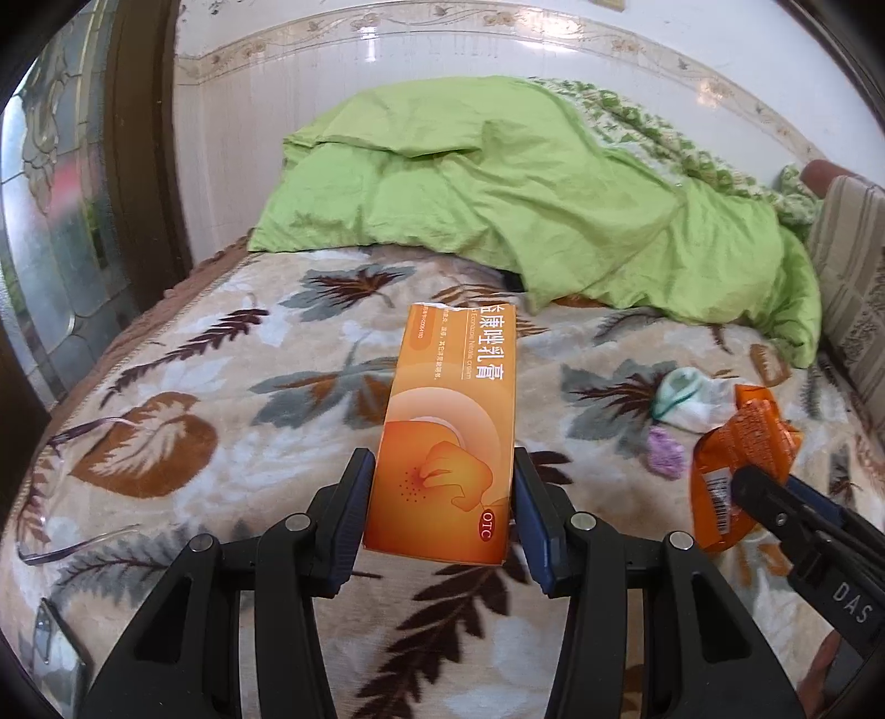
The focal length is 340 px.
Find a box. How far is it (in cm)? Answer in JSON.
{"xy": [443, 470], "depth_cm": 10.5}
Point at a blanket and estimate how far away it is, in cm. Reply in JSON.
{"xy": [490, 171], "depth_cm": 37.3}
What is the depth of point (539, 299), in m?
0.386
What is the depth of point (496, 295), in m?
0.400
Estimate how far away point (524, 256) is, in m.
0.368
